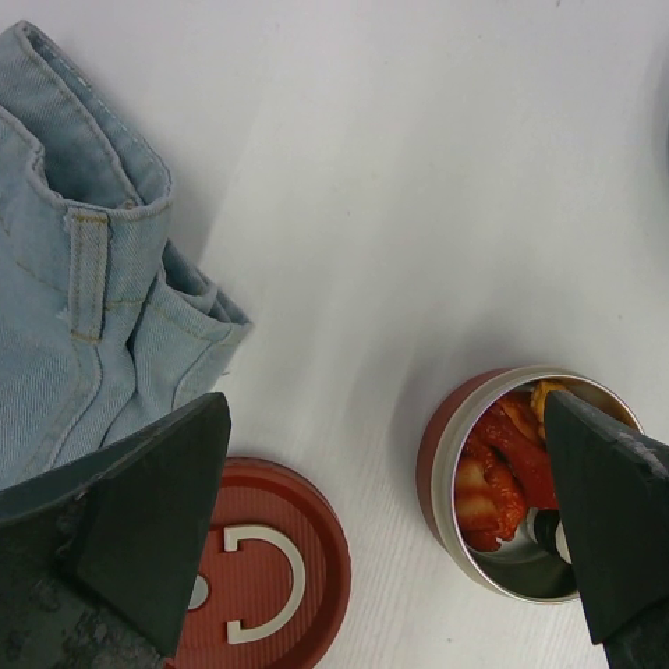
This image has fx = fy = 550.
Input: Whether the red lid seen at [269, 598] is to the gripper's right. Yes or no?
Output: No.
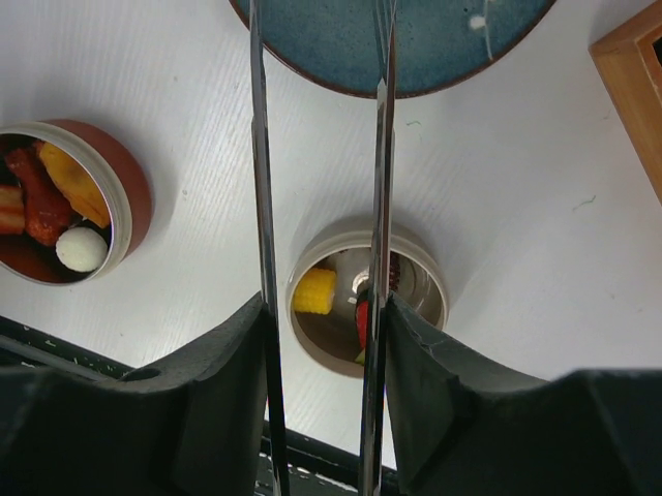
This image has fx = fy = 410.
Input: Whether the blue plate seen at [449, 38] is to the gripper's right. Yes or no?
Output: Yes.
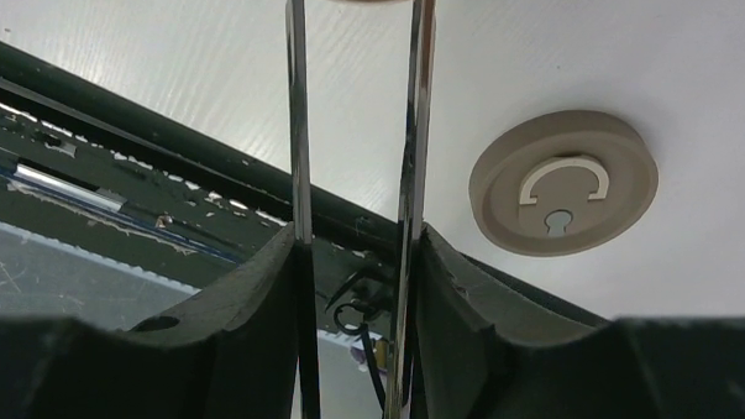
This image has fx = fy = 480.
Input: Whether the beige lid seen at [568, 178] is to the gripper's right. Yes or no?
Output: Yes.
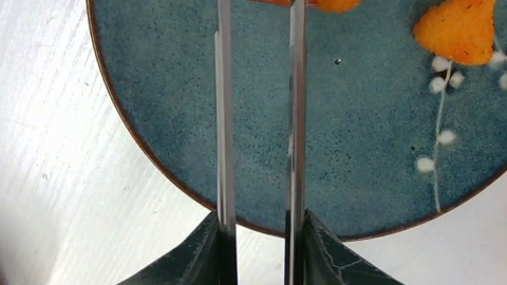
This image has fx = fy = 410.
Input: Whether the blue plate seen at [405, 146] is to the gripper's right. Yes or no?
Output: Yes.
